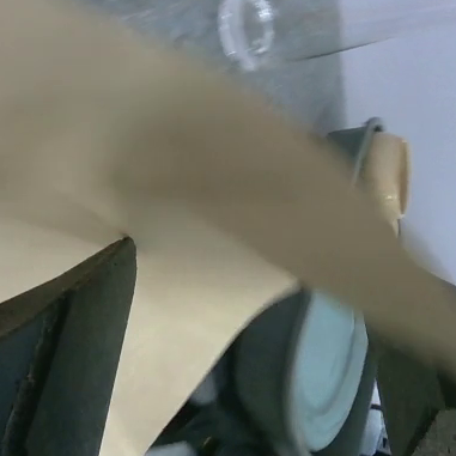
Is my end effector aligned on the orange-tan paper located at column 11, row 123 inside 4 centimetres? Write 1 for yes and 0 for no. 0
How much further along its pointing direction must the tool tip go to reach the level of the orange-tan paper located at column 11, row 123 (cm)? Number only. 5.7
